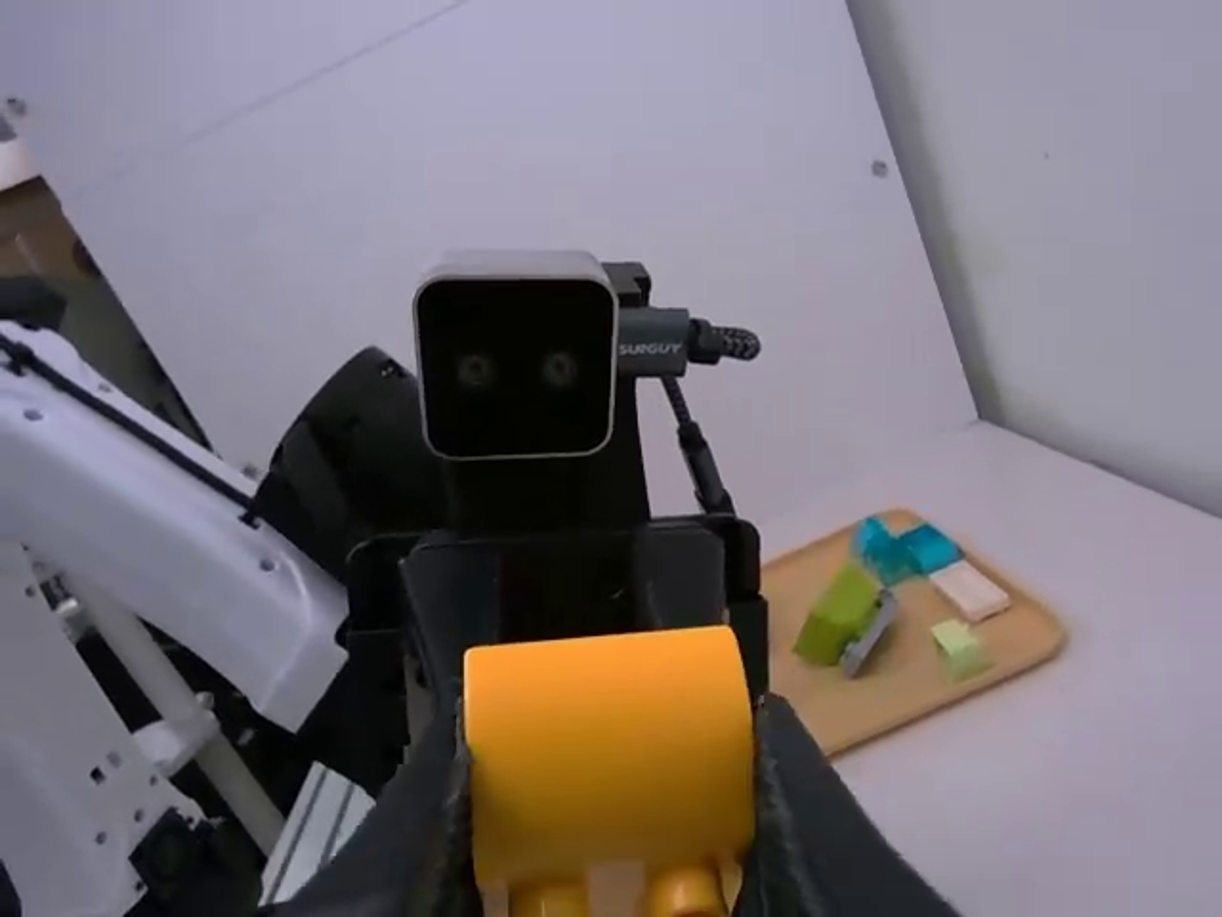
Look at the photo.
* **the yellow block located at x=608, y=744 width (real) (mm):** 31
